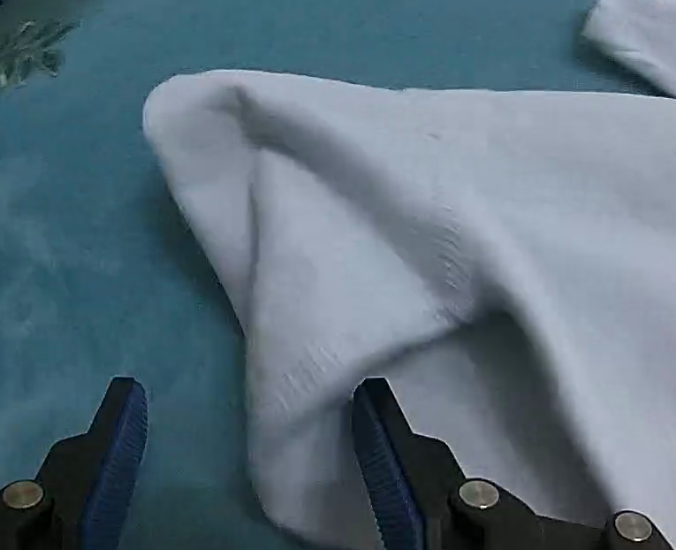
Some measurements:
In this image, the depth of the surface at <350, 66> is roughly 0.193m.
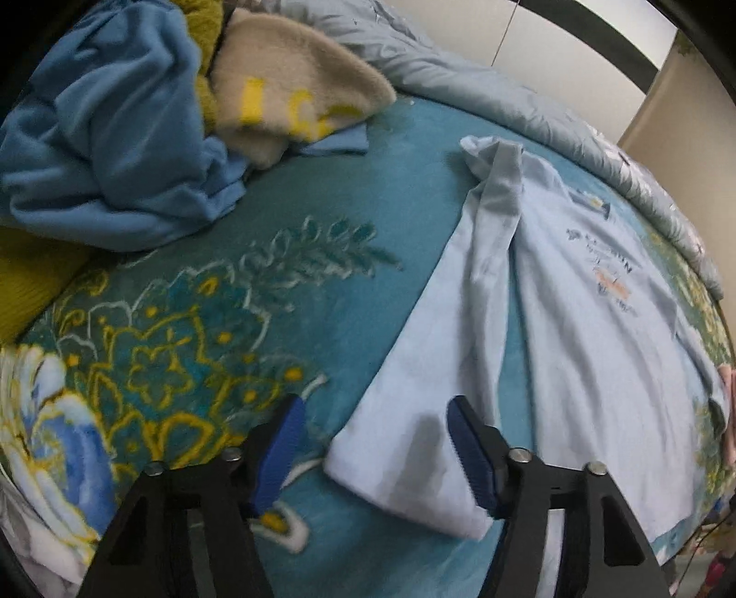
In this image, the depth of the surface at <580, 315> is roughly 0.190m.
